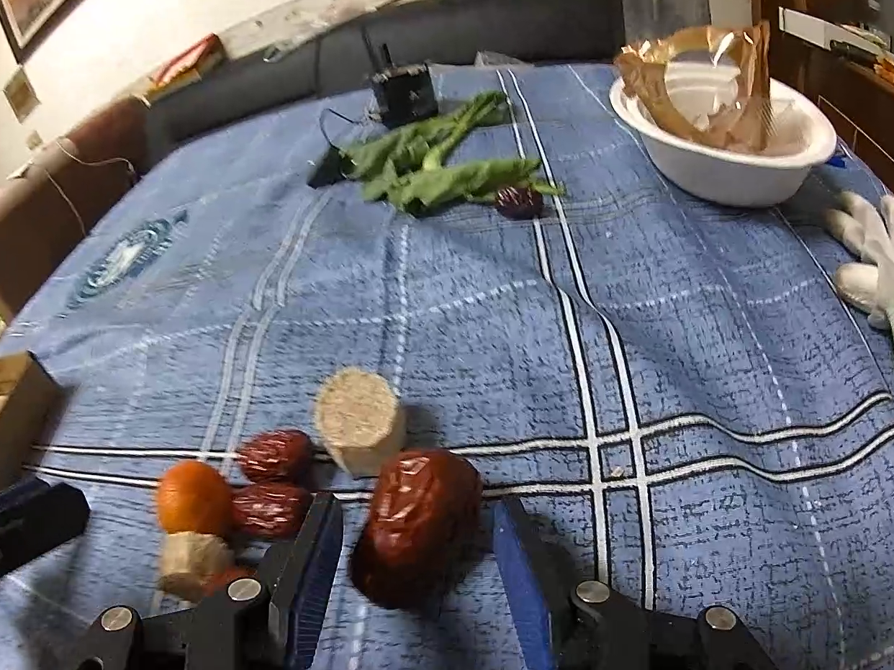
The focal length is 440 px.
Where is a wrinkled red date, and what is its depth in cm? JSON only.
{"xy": [427, 496], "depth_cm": 10.8}
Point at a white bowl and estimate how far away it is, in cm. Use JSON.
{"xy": [727, 178], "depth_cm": 16.7}
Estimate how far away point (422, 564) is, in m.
0.106
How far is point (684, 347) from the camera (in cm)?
14.5
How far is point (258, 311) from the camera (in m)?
0.219
